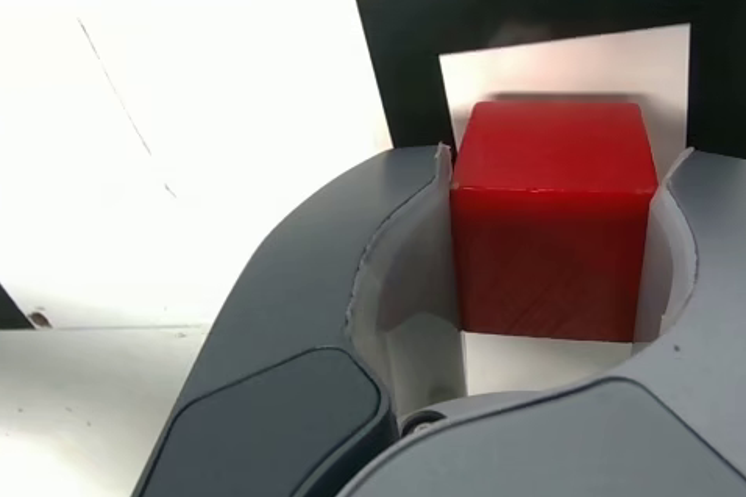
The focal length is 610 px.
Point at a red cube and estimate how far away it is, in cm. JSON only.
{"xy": [553, 186], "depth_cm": 11.5}
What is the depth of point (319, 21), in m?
0.157
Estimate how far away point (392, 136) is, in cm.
17.3
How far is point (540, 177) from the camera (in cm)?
11.9
